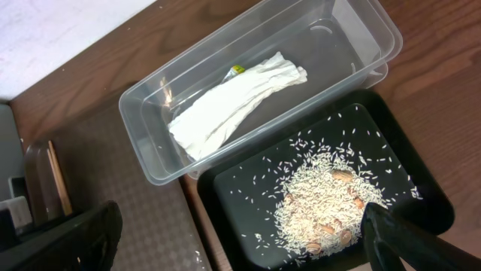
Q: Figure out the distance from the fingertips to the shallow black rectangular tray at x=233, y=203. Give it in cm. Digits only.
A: 28.2
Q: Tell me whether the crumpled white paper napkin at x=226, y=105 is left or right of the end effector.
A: left
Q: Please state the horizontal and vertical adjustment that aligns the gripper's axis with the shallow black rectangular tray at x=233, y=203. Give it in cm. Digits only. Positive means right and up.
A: [-0.9, -17.6]
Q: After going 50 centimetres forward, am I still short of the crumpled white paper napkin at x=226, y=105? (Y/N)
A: N
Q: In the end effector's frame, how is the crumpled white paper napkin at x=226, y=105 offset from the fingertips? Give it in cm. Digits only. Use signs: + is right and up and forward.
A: [-1.8, -3.4, 25.6]
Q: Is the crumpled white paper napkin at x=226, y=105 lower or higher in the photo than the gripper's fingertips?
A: higher
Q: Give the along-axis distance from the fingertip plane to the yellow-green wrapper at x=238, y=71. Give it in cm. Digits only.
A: 27.7
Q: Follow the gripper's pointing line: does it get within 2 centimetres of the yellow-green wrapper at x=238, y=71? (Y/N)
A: Y
